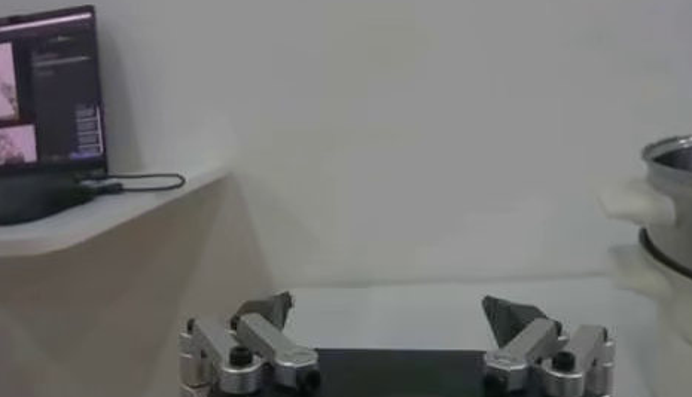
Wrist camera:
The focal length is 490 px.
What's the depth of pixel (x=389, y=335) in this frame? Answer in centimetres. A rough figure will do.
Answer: 61 centimetres.
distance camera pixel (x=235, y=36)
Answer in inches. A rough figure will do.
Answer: 28 inches.
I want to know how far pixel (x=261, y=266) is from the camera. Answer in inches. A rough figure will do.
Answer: 31 inches.
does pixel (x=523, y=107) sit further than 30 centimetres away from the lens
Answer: Yes.
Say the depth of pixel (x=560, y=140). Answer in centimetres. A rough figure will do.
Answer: 66 centimetres.
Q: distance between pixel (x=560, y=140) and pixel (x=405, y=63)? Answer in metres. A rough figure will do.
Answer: 0.24 metres.
